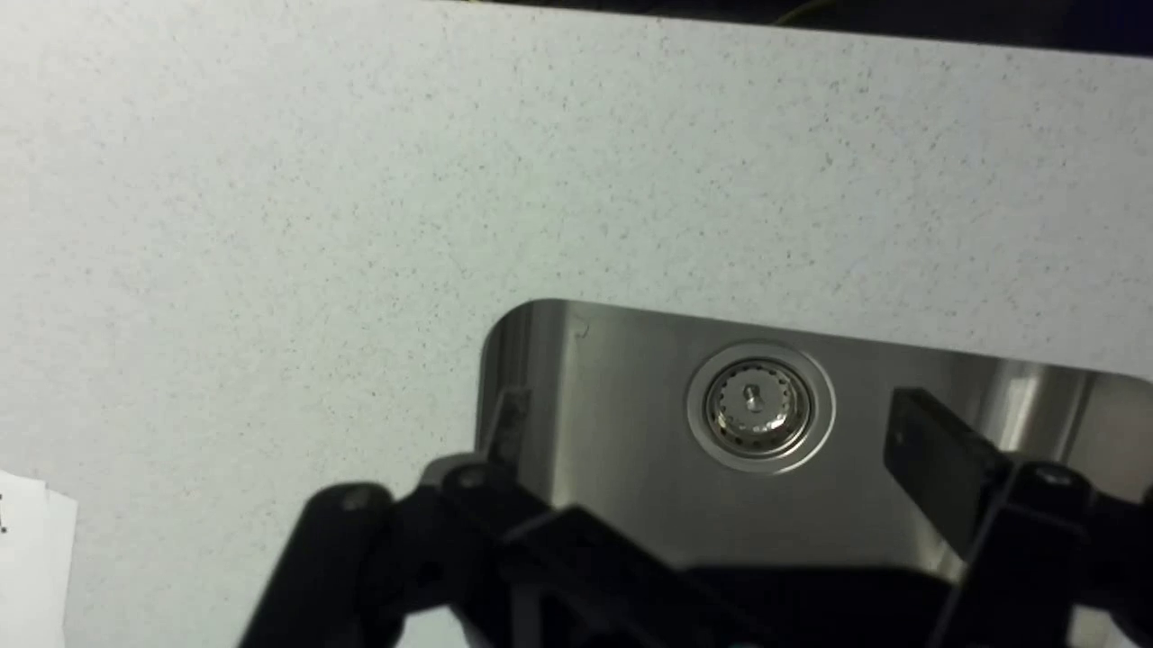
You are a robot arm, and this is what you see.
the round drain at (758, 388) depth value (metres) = 0.557
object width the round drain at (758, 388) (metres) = 0.117
